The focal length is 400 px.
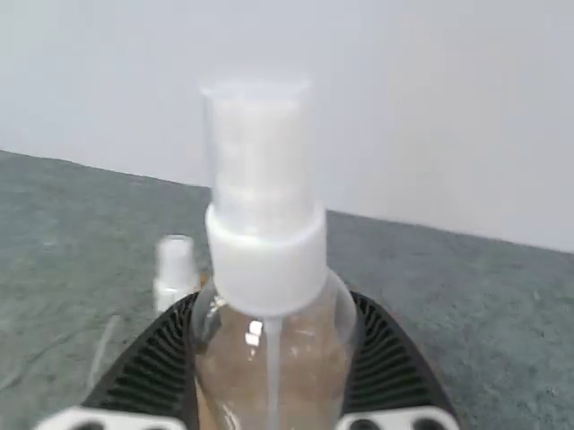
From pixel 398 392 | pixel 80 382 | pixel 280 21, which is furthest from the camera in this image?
pixel 280 21

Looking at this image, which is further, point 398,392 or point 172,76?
point 172,76

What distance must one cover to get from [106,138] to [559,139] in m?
0.57

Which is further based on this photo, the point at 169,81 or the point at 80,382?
the point at 169,81

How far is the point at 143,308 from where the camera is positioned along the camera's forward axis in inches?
14.06

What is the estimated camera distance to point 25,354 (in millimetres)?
319

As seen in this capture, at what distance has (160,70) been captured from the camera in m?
0.49

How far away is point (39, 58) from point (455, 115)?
51.5 centimetres

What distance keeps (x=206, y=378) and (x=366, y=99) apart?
1.319ft

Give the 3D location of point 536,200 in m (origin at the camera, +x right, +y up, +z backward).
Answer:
(0.283, 0.018, -0.475)

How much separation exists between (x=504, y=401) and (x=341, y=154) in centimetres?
30.6

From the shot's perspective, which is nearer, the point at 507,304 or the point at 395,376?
the point at 395,376

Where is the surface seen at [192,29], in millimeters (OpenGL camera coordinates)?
(-113, 207, -449)

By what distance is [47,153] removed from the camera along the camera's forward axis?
61.8 cm

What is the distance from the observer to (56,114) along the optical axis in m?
0.56

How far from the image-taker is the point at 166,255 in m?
0.25

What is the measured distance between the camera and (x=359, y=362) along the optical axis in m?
0.10

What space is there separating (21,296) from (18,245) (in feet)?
0.21

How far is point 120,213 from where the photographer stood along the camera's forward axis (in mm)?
439

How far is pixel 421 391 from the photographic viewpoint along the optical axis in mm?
84

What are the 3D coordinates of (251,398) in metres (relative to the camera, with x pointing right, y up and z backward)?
(-0.011, -0.045, -0.099)

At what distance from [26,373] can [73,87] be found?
376mm

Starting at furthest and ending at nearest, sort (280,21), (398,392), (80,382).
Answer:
(280,21) → (80,382) → (398,392)
